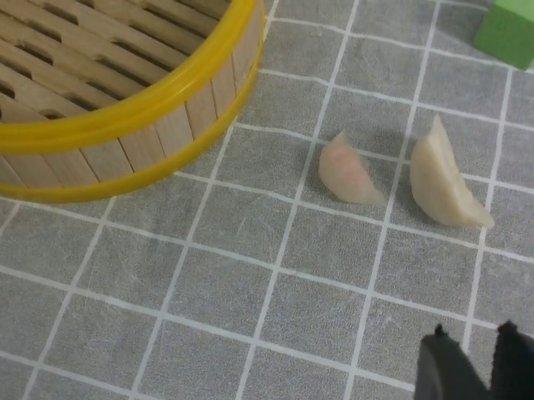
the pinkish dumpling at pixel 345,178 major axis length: 3.6 cm
